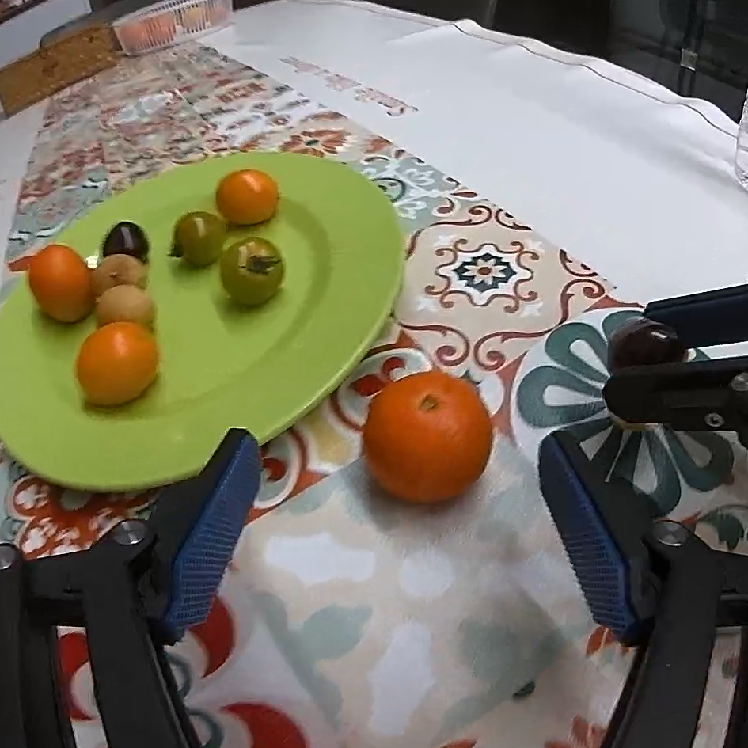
Tell me how far into the scene the tan fruit at pixel (116, 271) sits, measured from the camera.
Approx. 198 millimeters.

What's the distance to the white basket from the camera position?
Approx. 693 millimeters.

